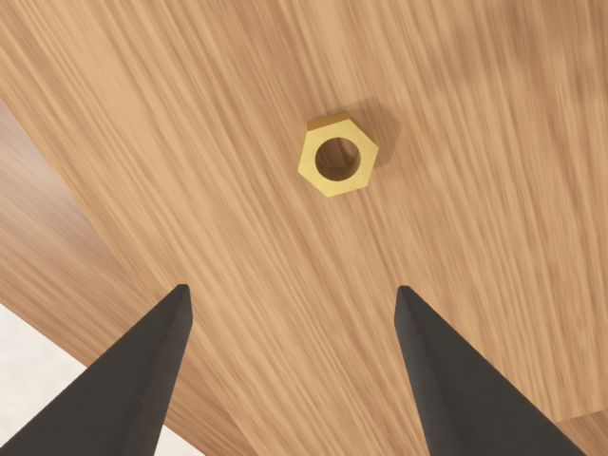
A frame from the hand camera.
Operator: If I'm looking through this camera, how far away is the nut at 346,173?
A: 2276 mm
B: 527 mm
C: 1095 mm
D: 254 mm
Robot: D: 254 mm
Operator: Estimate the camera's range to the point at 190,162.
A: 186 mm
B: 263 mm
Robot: B: 263 mm
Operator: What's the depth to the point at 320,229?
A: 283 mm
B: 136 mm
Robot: A: 283 mm
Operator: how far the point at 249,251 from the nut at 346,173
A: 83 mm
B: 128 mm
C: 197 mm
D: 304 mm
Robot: A: 83 mm
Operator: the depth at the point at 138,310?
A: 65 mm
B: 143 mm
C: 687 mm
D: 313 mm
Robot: D: 313 mm
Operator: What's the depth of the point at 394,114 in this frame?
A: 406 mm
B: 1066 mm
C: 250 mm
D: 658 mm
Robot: C: 250 mm
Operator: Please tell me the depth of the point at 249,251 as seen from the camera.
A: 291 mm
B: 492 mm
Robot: A: 291 mm
